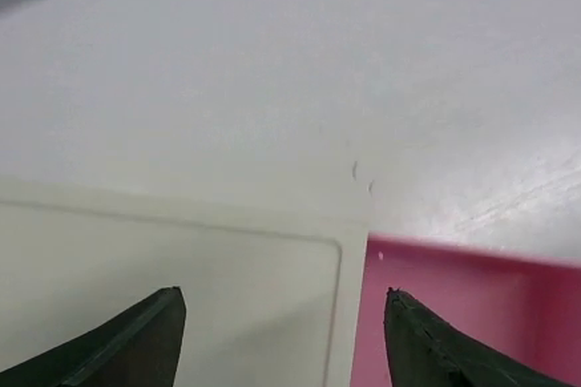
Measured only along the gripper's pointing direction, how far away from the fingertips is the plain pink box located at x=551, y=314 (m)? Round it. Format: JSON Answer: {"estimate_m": 0.06}
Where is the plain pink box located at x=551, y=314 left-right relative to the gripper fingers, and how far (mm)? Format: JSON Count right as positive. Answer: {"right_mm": 140}
